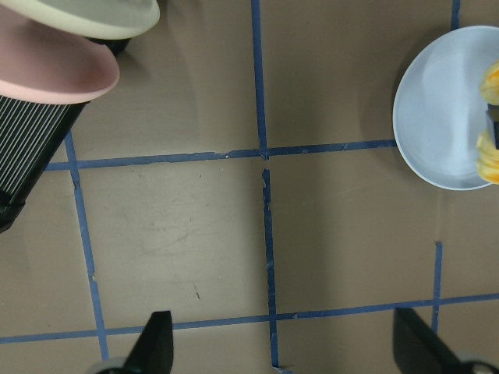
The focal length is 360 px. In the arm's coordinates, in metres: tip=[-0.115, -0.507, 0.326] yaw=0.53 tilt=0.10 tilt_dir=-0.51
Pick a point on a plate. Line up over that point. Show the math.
Plate: pixel (439, 105)
Going straight down, the gripper lands at: (248, 185)
Offset right in the picture ≈ 0.250 m
Offset up in the picture ≈ 0.100 m
Picture right, in the arm's axes = (cos(yaw), sin(yaw)) = (cos(0.53), sin(0.53)) = (0.863, 0.506)
Picture up, in the arm's axes = (-sin(yaw), cos(yaw)) = (-0.506, 0.863)
Move = offset right · picture right + offset up · picture up = 0.250 · (0.863, 0.506) + 0.100 · (-0.506, 0.863) = (0.165, 0.213) m
Target = tip + move = (-0.115, -0.507) + (0.165, 0.213) = (0.050, -0.294) m
Length of the move = √(0.165² + 0.213²) = 0.269 m
Lined up before the move (within 0.02 m)? 0.269 ≥ 0.02, so no
